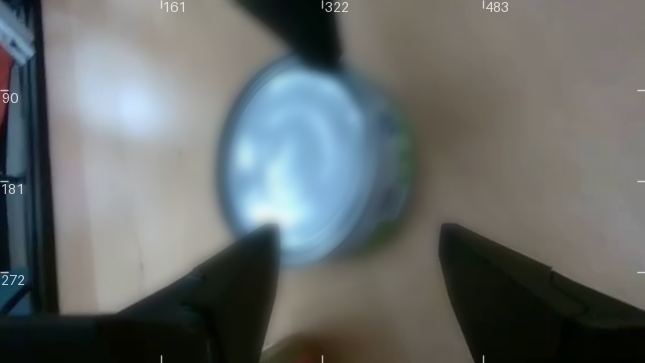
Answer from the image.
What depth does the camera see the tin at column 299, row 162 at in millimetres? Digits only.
143
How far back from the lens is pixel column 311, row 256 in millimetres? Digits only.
134
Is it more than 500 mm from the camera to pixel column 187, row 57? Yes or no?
no
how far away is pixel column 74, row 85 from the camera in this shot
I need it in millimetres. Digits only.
314
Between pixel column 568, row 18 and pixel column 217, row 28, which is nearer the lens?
pixel column 568, row 18
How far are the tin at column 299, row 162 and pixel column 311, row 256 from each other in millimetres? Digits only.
36
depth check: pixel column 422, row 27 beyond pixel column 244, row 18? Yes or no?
no
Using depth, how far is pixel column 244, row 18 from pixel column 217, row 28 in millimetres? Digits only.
22
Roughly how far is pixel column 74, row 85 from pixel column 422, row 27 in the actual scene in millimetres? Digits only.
295
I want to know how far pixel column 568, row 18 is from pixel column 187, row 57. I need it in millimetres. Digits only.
218
